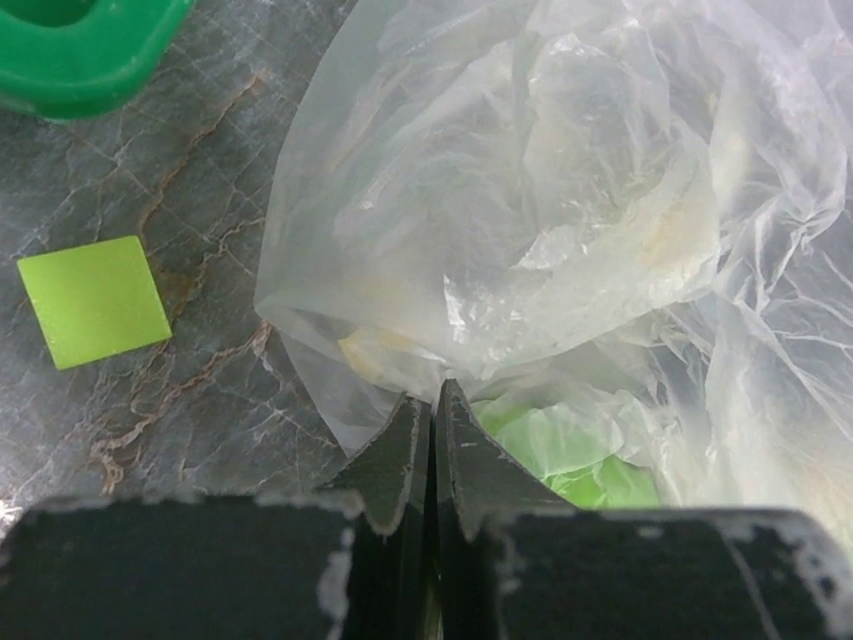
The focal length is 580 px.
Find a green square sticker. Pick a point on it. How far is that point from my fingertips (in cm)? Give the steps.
Where the fingertips would meet: at (434, 393), depth ~ 14.9 cm
Green square sticker: at (89, 283), depth ~ 12.6 cm
Forward = object depth - fingertip depth = 12.6 - 14.9 = -2.3 cm
Right of the fingertips ~ -7.5 cm
Down from the fingertips ~ -2.7 cm
Distance = sqrt(forward**2 + right**2 + down**2) = sqrt((-2.3)**2 + (-7.5)**2 + (-2.7)**2) = 8.3 cm
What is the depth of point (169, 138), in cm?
15.8
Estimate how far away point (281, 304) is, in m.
0.172
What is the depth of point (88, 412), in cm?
14.6
